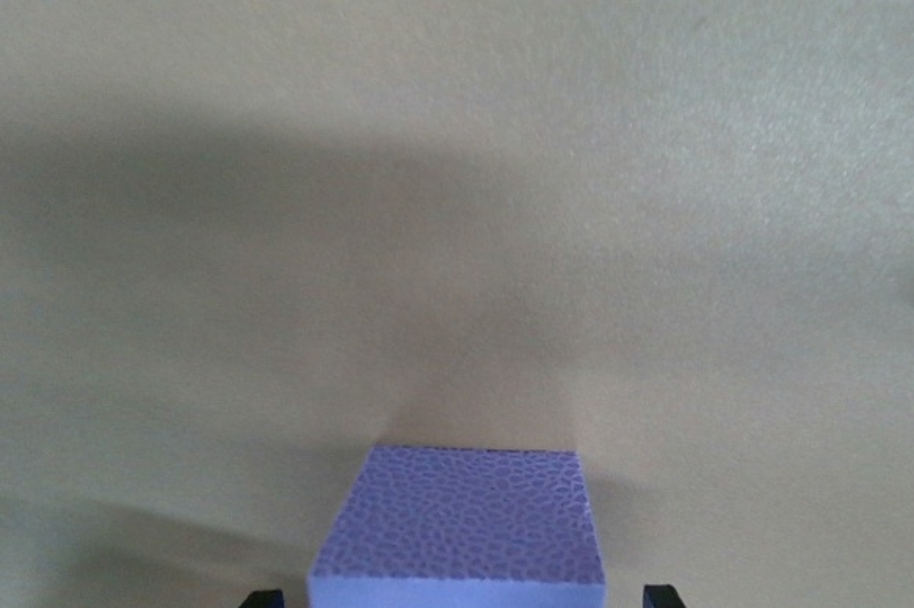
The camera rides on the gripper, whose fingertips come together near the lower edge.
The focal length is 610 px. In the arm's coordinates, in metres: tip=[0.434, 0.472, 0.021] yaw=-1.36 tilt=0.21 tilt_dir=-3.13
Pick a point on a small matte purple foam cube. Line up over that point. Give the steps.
Small matte purple foam cube: at (457, 602)
Where the gripper would land: (465, 597)
Error right in the picture: about 0.002 m
Error up in the picture: about 0.028 m
Picture right, in the arm's axes = (cos(yaw), sin(yaw)) = (cos(-1.36), sin(-1.36)) = (0.209, -0.978)
Picture up, in the arm's axes = (-sin(yaw), cos(yaw)) = (0.978, 0.209)
Move = error right * picture right + error up * picture up = 0.002 * (0.209, -0.978) + 0.028 * (0.978, 0.209) = (0.028, 0.004) m
New position = tip + move = (0.434, 0.472) + (0.028, 0.004) = (0.462, 0.476) m
Length of the move = sqrt(0.028^2 + 0.004^2) = 0.028 m
Lined up before moving (within 0.02 m)? 0.028 >= 0.02, so no
